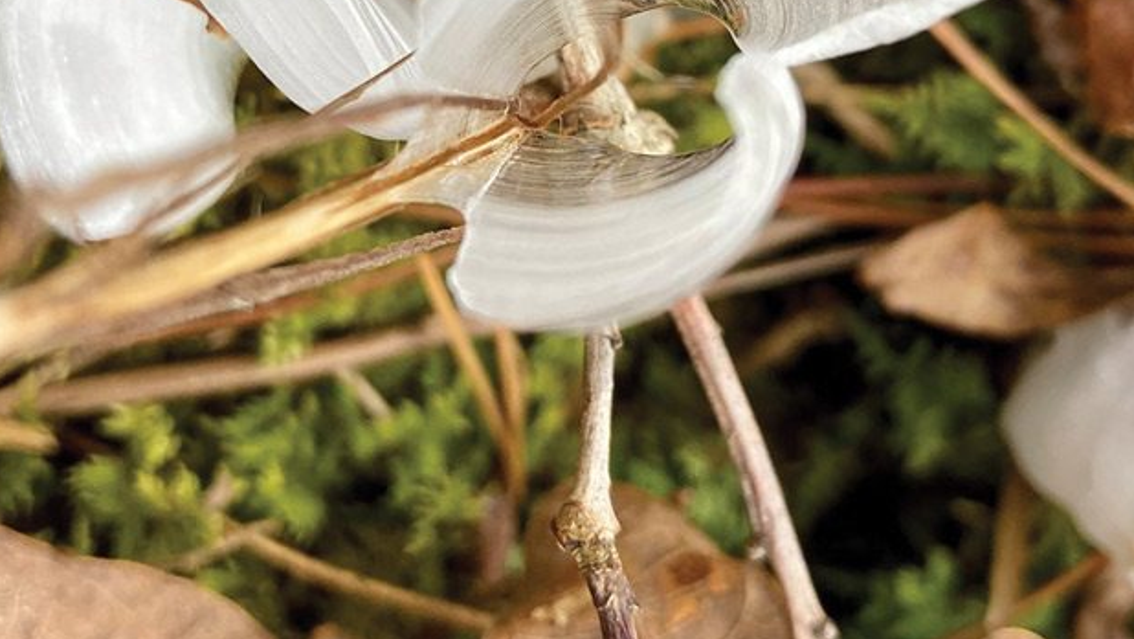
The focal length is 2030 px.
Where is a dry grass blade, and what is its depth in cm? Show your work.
Position in the image: (353, 582)
Edges: (222, 538), (487, 628)
Size in pixels = sqrt((487 - 222)^2 + (628 - 538)^2) = 280 px
Actual size: about 2.4 cm
Depth = focal length * actual size / size in pixels = 2030 * 2.4 / 280 = 17.4 cm
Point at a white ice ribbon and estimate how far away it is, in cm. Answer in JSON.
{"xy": [496, 21], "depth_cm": 12.9}
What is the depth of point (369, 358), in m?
0.182
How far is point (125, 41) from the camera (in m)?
0.148
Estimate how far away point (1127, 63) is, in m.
0.183
